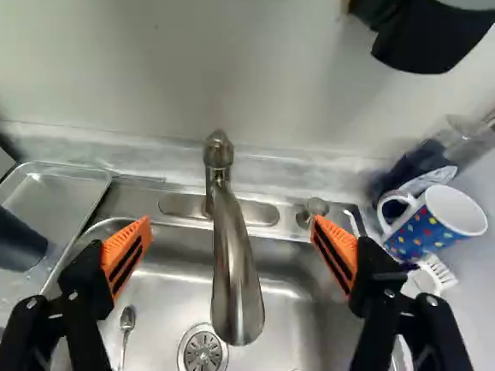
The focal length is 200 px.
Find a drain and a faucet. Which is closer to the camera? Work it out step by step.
Drain: pixel (203, 350), depth ≈ 46.3 cm
Faucet: pixel (237, 278), depth ≈ 18.0 cm
Comparison: 18.0 < 46.3
Closer to the camera: faucet
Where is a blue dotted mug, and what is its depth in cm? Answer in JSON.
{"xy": [432, 226], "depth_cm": 30.4}
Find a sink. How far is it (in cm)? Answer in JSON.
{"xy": [281, 260], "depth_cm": 48.1}
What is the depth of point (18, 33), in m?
0.310
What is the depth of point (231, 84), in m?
0.342
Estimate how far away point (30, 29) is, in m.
0.303
